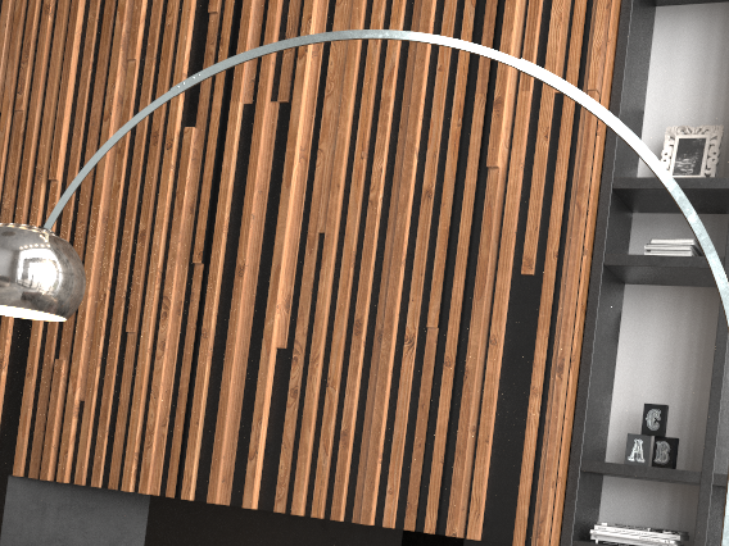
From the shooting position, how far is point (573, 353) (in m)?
3.96

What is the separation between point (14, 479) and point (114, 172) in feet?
4.60

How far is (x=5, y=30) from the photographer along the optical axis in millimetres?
5364

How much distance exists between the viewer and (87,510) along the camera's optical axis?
4.97 m

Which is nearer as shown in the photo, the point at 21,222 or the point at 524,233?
the point at 524,233

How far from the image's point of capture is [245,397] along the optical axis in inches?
174

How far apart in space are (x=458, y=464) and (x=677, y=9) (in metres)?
1.98

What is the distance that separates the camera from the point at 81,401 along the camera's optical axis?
478cm

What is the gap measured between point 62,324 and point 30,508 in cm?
82

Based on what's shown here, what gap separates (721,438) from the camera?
3806mm

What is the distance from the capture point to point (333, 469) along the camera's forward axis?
4179 millimetres

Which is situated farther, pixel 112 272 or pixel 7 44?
pixel 7 44

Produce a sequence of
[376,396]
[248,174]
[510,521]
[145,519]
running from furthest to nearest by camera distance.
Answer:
[145,519]
[248,174]
[376,396]
[510,521]

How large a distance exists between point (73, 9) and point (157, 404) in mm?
1818

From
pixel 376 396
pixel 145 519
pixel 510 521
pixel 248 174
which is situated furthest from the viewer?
pixel 145 519

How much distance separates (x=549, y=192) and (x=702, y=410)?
990 mm

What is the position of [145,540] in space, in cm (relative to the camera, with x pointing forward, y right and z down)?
(503, -99, 121)

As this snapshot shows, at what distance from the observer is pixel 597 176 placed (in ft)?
13.4

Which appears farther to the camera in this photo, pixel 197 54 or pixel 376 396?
pixel 197 54

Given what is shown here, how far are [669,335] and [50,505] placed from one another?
9.04ft

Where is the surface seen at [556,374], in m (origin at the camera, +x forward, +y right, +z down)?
(3.86, 0.66, 0.35)

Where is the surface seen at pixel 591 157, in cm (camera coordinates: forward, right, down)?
(401, 80, -40)

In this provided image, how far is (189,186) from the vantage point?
4735mm
